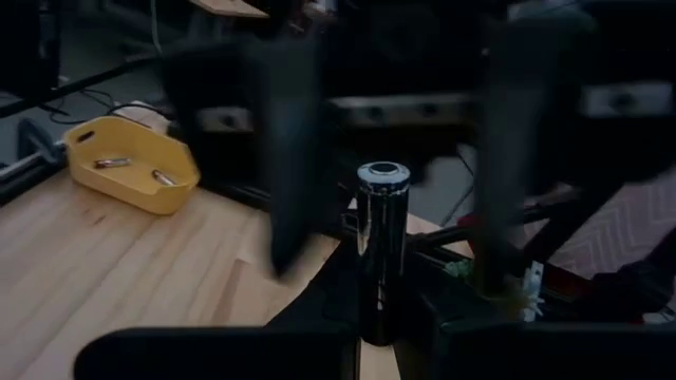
camera proximity the surface at (48,64) vs the surface at (105,127) ... the surface at (105,127)
camera proximity the surface at (566,310) vs the surface at (500,170) ... the surface at (500,170)
the surface at (363,190) depth value ... 7.3 centimeters
the surface at (373,285) depth ... 7.9 centimeters
camera-to-surface at (423,297) distance ... 6.8 centimeters
